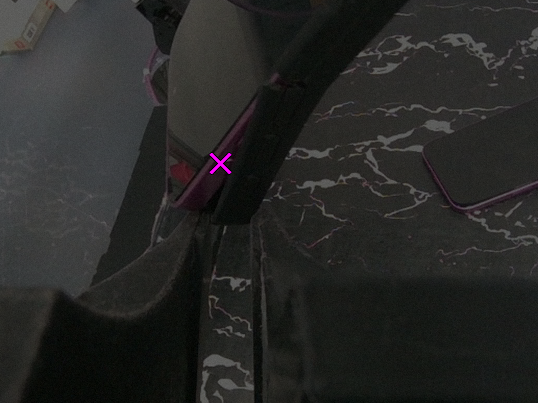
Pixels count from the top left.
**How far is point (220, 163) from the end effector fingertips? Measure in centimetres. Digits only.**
4.9

